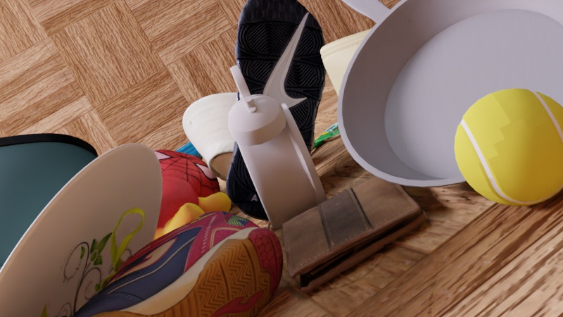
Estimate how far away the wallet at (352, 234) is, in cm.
47.4
